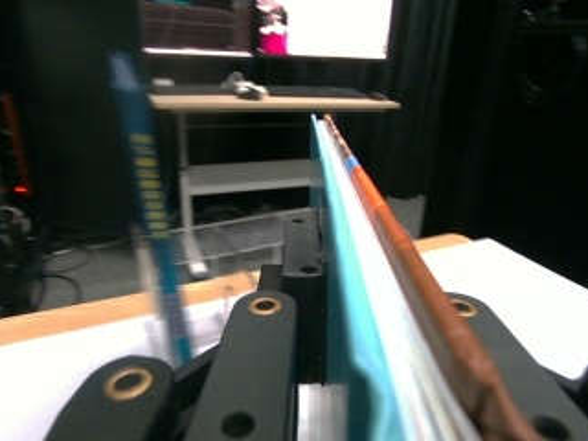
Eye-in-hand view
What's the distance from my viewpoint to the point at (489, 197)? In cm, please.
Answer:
164.1cm or so.
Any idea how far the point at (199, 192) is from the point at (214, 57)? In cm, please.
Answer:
Roughly 62.6cm in a straight line.
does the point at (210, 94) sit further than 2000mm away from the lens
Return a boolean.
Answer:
False
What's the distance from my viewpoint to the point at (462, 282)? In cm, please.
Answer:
58.5cm.
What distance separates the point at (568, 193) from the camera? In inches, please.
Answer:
Somewhere near 53.3in.
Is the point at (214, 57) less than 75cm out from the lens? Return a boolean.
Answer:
False
